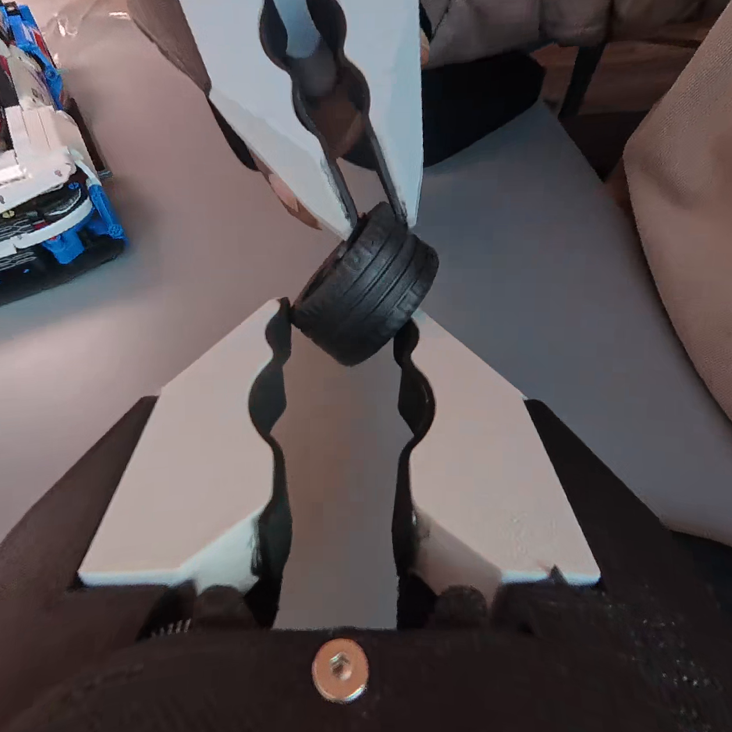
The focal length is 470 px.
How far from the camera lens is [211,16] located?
0.135 meters

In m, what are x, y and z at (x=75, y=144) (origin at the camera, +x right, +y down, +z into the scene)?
(-0.155, -0.119, 0.237)

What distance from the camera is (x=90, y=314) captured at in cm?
22.8

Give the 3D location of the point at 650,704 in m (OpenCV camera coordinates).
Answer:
(0.031, 0.036, 0.054)

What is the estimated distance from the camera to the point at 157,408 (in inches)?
3.54

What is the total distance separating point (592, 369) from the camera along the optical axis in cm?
21.7

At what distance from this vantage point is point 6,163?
0.716ft

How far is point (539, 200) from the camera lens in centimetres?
28.5

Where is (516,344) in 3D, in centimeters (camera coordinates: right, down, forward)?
(7.1, -1.2, 22.4)

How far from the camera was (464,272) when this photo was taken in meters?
0.250

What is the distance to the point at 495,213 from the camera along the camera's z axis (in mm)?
277

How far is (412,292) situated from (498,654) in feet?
0.266

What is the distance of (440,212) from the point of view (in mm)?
277
